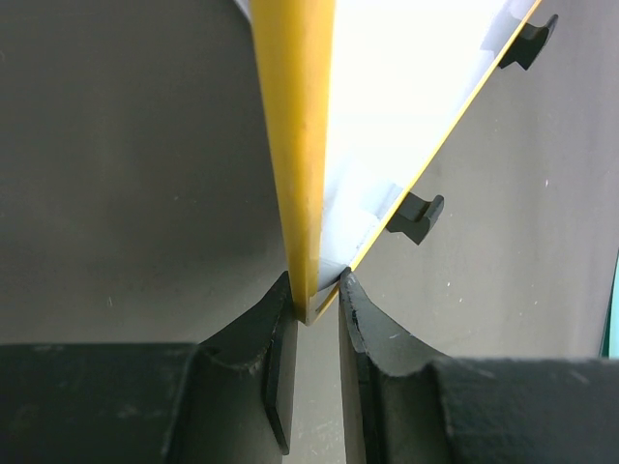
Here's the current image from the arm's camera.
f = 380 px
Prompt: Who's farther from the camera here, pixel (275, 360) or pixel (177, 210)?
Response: Pixel (177, 210).

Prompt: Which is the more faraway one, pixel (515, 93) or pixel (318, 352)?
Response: Pixel (515, 93).

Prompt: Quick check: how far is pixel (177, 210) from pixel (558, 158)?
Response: Approximately 338 millimetres.

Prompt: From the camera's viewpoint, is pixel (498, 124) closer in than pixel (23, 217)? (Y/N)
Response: N.

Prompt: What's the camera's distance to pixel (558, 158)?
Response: Approximately 334 millimetres.

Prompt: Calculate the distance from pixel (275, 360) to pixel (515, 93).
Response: Approximately 283 millimetres.

